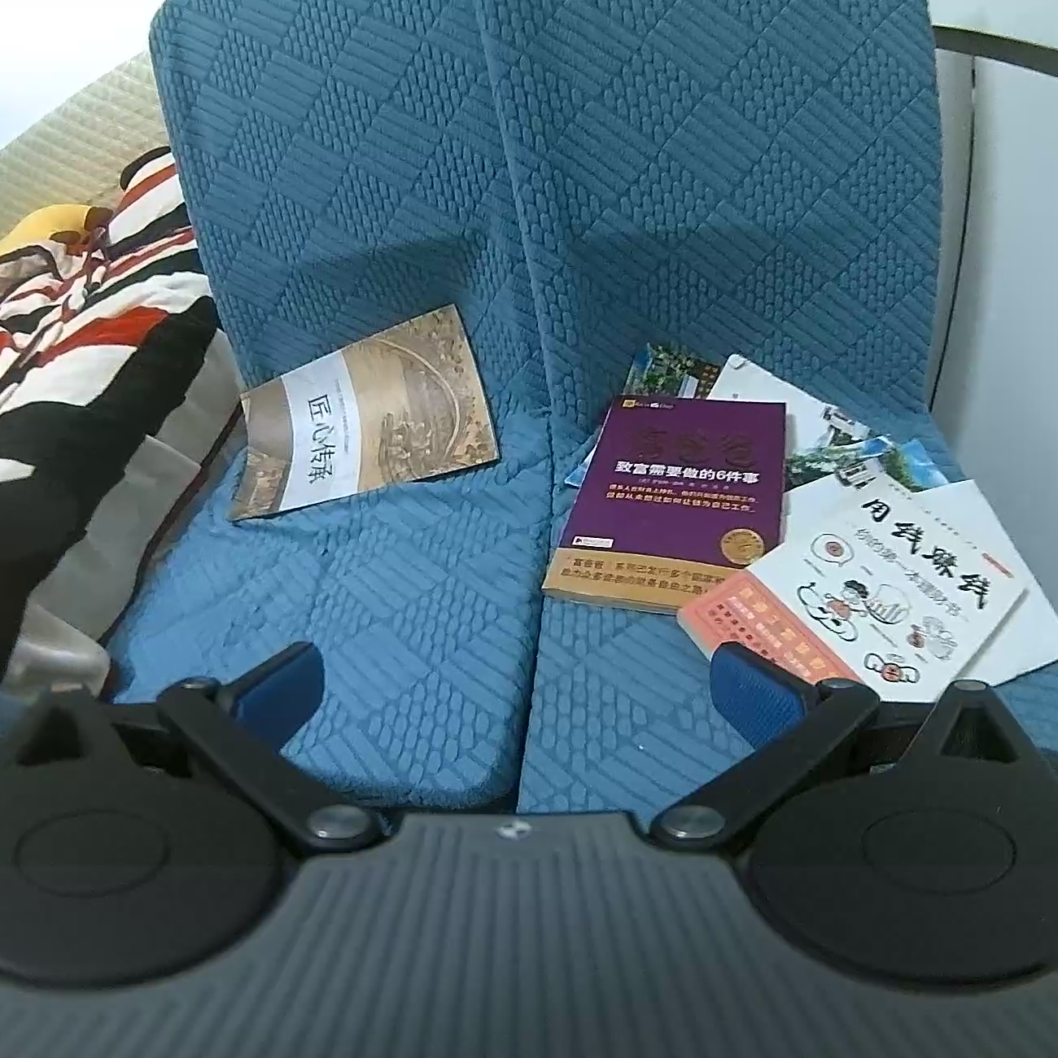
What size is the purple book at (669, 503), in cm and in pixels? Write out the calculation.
Real span ~ 14.7 cm
Endpoints: (578, 496), (780, 512)
Apparent span = sqrt((780 - 578)**2 + (512 - 496)**2) = 203 px
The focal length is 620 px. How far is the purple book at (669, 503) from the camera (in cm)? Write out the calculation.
Distance from the camera = focal length * real span / apparent span = 620 * 14.7 / 203 = 44.9 cm
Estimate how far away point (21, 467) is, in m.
0.41
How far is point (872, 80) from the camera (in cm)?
30.2
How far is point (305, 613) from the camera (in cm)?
43.2
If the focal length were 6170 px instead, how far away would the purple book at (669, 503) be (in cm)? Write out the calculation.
Distance from the camera = focal length * real span / apparent span = 6170 * 14.7 / 203 = 446.8 cm
